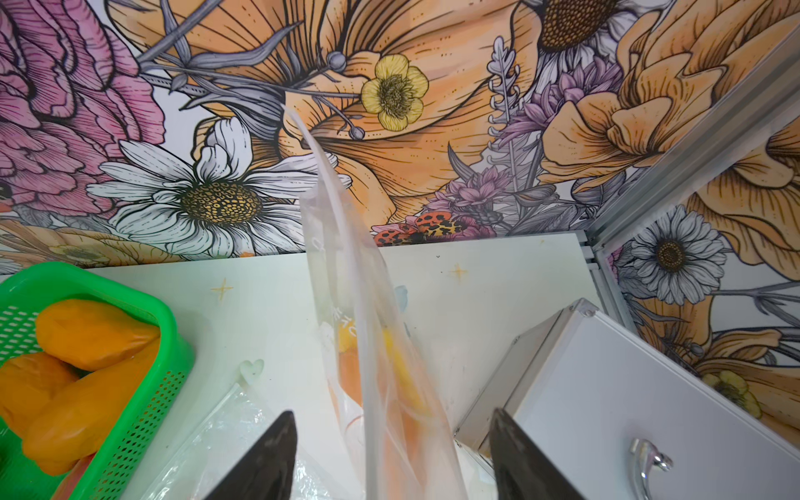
Identify whether the big mango at (68, 433) is left or right of the gripper in the image.

Left.

Distance from the jaw tips to the green basket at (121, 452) along the approach axis?

118 mm.

Should the arm shift up or down, in the image from its camera, to be aimed at the green basket?

Down.

I need to line up with the green basket. How far sideways?

Left 294 mm.

If I'm looking through this camera, how far away is the big mango at (68, 433)?

295 mm.

